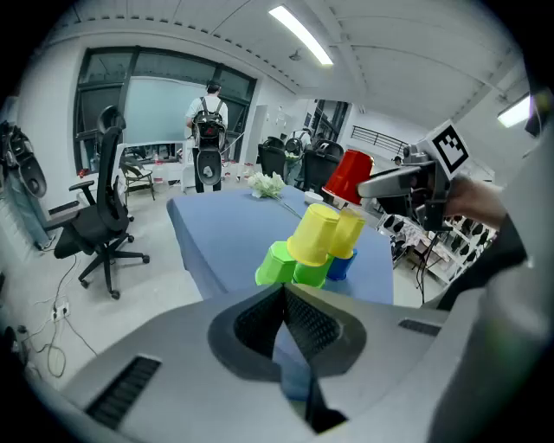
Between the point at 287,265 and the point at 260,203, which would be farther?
the point at 260,203

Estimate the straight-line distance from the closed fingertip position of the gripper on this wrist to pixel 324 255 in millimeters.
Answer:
102

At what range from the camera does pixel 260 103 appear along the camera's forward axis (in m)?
2.453

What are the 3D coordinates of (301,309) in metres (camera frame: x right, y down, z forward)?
(0.015, 0.061, 0.079)

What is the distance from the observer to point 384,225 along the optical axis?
1.991 m

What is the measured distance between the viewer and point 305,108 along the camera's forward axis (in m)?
3.343

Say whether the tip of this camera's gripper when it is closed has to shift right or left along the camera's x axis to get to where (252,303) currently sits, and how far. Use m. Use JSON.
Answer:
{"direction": "left", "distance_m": 0.025}

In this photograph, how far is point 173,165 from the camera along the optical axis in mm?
1890

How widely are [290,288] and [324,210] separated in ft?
0.399

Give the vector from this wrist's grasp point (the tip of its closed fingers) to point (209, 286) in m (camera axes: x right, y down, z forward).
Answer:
(-0.154, 0.085, 0.125)

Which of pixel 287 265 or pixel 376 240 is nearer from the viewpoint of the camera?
pixel 287 265

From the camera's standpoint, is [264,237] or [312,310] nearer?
[312,310]

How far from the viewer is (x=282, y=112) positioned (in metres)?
2.550

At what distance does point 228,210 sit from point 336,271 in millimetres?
359

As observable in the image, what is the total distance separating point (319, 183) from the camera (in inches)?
50.61

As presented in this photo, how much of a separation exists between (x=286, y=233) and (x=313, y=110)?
512.2 centimetres

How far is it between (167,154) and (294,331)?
336.1 centimetres

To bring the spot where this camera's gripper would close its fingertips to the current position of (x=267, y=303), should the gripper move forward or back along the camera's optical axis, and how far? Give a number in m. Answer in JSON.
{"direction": "back", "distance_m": 0.028}

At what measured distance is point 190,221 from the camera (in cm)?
31.4

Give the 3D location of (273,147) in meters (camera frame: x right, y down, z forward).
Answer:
(-0.069, -0.799, 1.318)

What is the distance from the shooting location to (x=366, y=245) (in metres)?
0.449

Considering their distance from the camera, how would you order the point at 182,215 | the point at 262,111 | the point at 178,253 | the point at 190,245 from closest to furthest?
the point at 190,245
the point at 182,215
the point at 178,253
the point at 262,111

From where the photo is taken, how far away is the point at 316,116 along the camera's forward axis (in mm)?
3977

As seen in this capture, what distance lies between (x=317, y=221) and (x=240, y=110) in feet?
12.184

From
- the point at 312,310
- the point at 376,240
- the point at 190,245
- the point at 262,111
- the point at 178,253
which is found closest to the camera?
the point at 312,310

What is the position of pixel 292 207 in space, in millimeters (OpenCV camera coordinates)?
(52, -59, 574)

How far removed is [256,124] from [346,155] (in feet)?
10.523
